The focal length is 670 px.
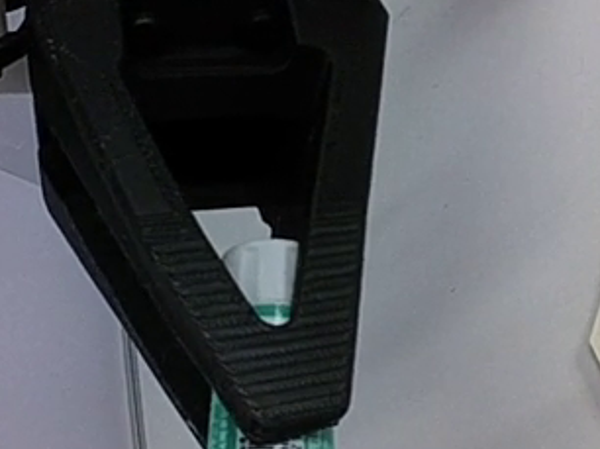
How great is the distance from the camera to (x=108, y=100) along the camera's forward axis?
0.337ft

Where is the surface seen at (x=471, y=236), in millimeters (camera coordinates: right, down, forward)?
(125, 10, 477)

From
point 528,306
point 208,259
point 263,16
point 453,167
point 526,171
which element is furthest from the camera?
point 453,167

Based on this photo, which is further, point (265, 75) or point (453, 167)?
point (453, 167)

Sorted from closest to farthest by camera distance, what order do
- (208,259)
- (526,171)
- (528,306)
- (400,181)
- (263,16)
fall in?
(208,259) < (263,16) < (528,306) < (526,171) < (400,181)

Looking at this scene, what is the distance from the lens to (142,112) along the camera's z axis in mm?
115

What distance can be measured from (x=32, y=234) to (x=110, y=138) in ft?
2.540

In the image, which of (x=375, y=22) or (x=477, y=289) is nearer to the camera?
(x=375, y=22)

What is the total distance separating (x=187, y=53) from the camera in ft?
0.386

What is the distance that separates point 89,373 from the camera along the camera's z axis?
29.50 inches

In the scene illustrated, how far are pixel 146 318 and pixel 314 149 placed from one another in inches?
1.65

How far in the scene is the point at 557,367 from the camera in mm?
396

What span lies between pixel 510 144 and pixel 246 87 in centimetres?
39.2

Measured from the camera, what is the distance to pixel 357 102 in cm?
11.7

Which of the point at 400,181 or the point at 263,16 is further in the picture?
the point at 400,181

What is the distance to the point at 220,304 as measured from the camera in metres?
0.096

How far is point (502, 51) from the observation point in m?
0.505

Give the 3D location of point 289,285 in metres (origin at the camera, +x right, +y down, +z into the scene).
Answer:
(-0.002, 0.009, 0.103)

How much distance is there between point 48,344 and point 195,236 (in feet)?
2.307

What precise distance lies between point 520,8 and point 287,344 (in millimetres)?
484

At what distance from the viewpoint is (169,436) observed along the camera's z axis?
66.3 cm

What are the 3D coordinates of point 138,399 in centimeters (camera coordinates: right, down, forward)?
(-18.1, 20.0, 72.9)

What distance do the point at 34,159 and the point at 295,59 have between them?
793 mm
